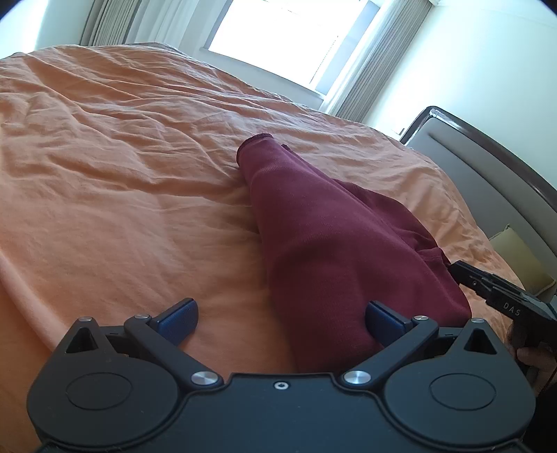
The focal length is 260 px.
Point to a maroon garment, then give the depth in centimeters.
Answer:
(334, 244), 16.4 centimeters

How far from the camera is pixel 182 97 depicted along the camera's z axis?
1.303ft

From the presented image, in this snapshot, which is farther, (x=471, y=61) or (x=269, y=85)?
(x=269, y=85)

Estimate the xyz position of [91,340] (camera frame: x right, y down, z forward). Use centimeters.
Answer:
(-7.1, 3.8, 7.3)

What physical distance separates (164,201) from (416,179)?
2.264ft

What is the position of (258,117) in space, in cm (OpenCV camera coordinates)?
(-5.0, -25.8, 51.1)

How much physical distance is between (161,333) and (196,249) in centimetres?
10.5

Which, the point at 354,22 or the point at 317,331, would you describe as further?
the point at 354,22

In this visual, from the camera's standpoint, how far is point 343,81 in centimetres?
241.1

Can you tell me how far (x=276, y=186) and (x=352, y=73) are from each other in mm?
2854

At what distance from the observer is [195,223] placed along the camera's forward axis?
21.5cm

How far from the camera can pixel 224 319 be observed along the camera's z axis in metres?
0.16

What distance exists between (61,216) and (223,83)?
2.089ft

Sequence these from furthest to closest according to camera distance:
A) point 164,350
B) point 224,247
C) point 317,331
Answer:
point 224,247, point 317,331, point 164,350

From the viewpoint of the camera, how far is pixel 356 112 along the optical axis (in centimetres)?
264.3

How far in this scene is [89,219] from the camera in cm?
15.1

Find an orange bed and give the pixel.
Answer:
(122, 157)

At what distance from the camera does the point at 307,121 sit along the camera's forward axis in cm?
72.3

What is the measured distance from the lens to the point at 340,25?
2.53 metres
